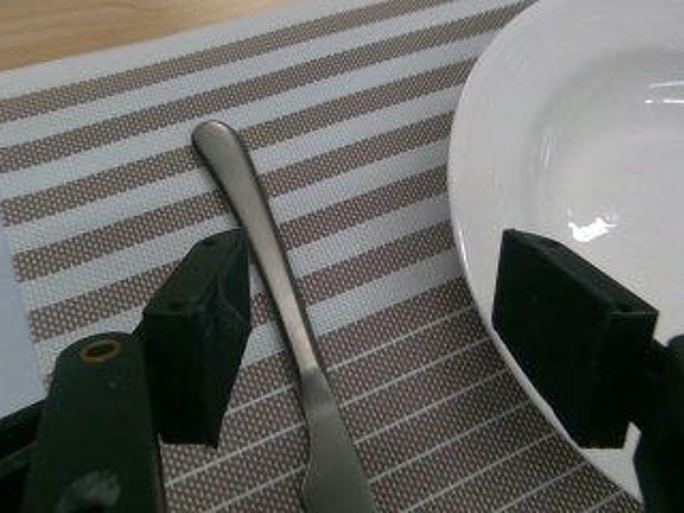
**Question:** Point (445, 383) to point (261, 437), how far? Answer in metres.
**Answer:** 0.066 meters

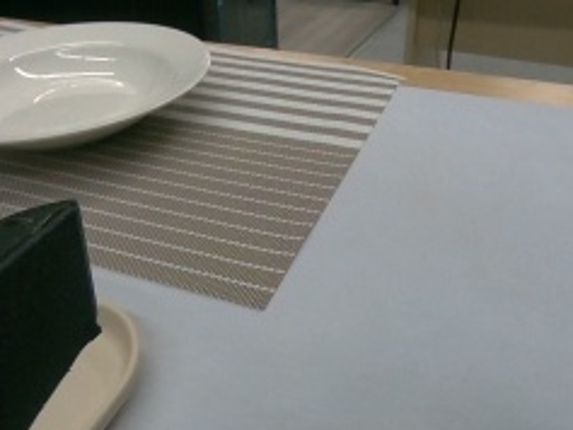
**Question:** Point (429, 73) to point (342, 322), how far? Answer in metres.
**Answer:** 0.342 meters

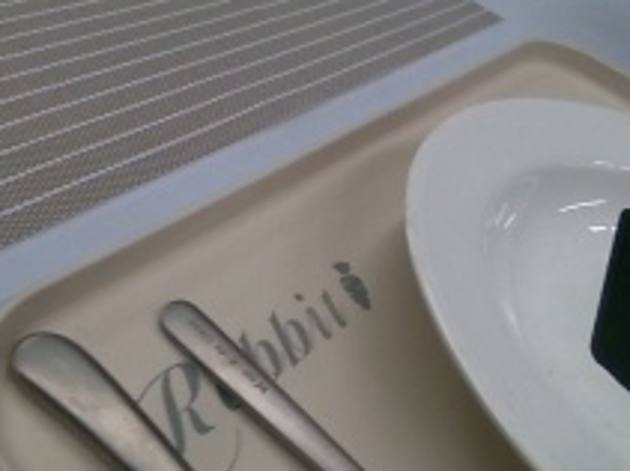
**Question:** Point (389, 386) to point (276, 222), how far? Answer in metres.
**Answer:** 0.068 meters

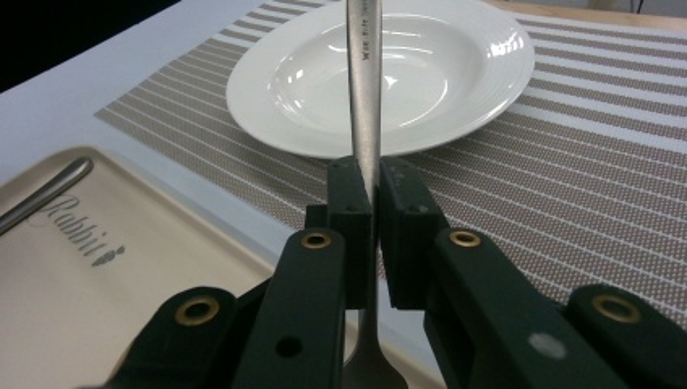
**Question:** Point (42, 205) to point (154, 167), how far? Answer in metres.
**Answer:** 0.079 meters

